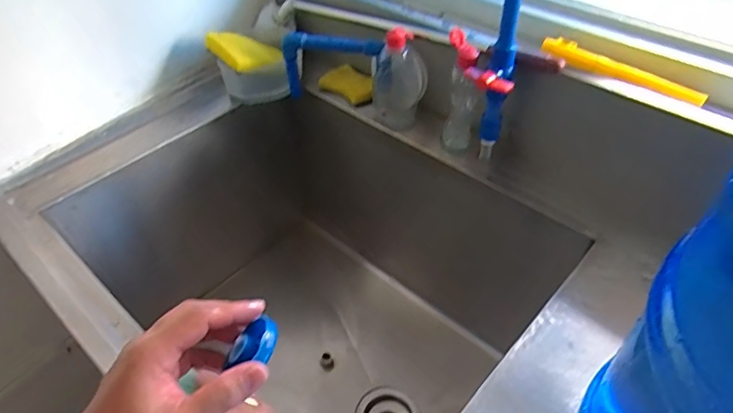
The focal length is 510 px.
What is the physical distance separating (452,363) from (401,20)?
0.606 m

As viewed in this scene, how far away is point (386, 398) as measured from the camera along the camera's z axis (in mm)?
911

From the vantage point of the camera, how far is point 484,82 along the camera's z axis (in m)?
0.645

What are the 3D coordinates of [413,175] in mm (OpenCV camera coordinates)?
(113, -74, 1218)

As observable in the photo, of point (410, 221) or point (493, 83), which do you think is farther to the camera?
point (410, 221)

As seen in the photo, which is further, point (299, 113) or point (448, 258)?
point (448, 258)

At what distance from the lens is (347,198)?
48.20 inches

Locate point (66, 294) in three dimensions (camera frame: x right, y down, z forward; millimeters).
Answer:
(-361, 106, 617)

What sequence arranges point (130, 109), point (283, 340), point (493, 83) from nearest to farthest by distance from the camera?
point (493, 83), point (130, 109), point (283, 340)

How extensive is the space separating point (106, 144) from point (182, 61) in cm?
20.8

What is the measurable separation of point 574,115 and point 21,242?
2.548 ft

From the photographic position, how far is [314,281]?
3.506 ft

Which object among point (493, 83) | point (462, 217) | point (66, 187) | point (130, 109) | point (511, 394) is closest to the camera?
point (511, 394)

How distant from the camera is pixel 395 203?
125.6cm

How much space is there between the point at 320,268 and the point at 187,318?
73.8cm

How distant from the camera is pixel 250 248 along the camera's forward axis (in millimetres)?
1154

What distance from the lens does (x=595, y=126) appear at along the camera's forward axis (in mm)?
754

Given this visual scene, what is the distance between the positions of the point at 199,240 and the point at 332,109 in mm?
376

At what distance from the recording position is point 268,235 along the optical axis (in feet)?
3.837

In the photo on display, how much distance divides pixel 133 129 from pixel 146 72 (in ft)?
0.368

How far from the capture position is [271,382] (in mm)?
946

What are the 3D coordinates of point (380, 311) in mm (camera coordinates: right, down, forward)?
(28, 211, 1026)

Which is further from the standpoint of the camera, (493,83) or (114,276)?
(114,276)
